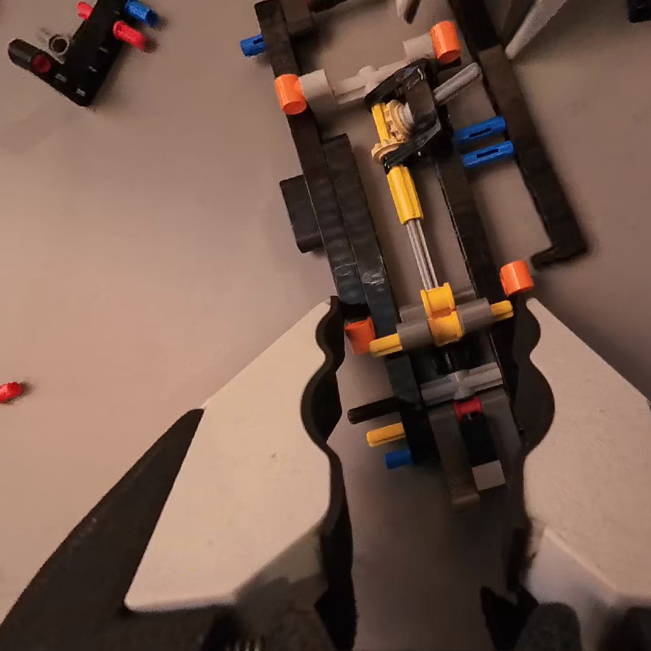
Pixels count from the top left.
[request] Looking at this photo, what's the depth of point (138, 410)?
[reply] It's 6.9 inches away.
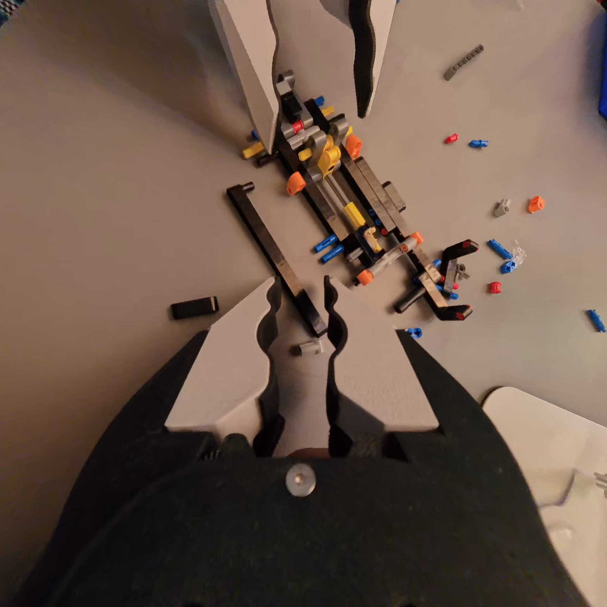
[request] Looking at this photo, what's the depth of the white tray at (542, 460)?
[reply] It's 7.7 inches away.
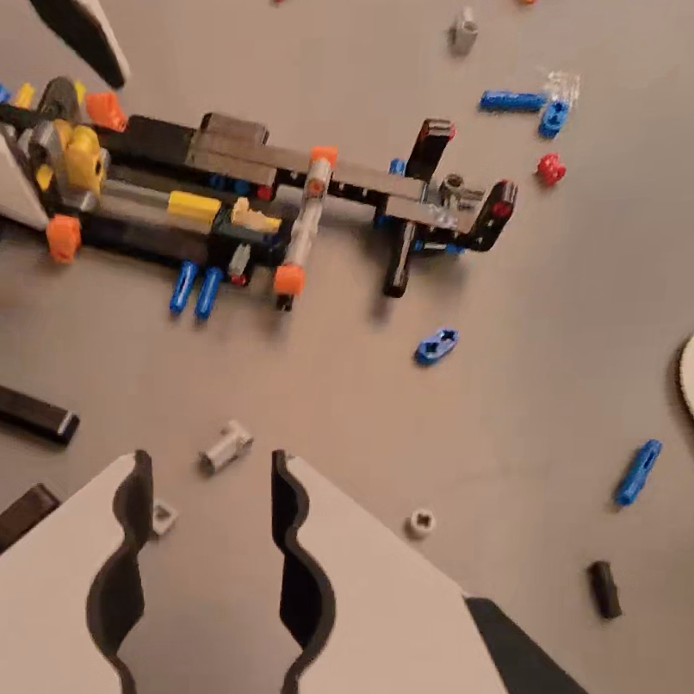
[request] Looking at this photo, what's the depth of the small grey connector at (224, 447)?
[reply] It's 7.7 inches away.
